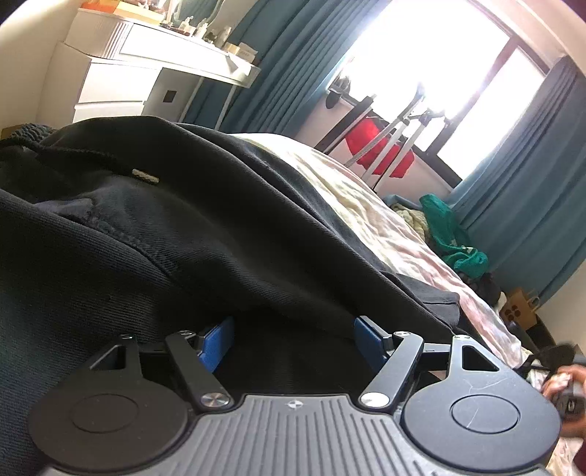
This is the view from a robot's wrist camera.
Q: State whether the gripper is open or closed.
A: Open.
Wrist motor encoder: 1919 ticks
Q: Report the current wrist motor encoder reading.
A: 1919 ticks.
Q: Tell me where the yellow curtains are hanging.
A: The curtains are blue-grey, hanging beside the window.
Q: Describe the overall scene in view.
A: A dark garment is spread across a bed with light patterned bedding in a bright bedroom. A white desk with drawers stands in the upper left, and long curtains hang beside a window on the right. The gripper's grey and black jaws with blue parts are at the bottom of the image.
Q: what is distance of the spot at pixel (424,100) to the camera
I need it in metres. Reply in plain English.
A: Looking through the camera, the spot at pixel (424,100) is about 1.01 m away.
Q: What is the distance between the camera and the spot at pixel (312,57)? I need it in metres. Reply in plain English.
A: Along the camera's viewing axis, the spot at pixel (312,57) is 1.40 m out.
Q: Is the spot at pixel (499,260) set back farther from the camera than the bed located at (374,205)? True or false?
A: True.
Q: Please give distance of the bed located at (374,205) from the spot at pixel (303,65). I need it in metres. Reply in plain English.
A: The straight-line distance between the bed located at (374,205) and the spot at pixel (303,65) is 1.39 m.
